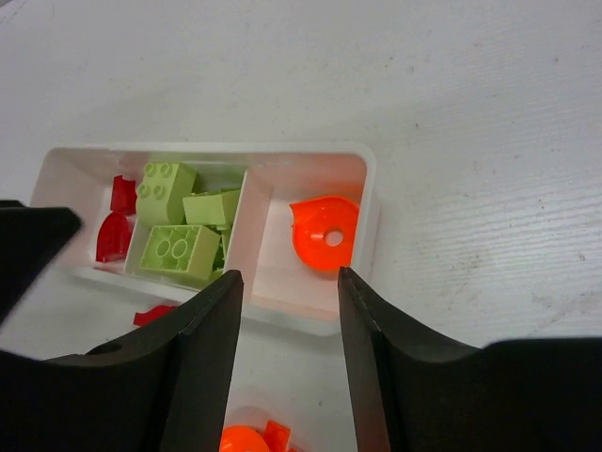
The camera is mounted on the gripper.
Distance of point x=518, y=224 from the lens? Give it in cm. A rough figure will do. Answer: around 21 centimeters
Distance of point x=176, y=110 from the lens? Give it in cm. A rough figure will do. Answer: around 34 centimeters
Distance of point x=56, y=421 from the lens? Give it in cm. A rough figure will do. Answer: around 4 centimeters
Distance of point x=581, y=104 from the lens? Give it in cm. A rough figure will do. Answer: around 21 centimeters
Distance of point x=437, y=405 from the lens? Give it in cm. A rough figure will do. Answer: around 5 centimeters
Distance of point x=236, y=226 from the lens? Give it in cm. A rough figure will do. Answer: around 24 centimeters
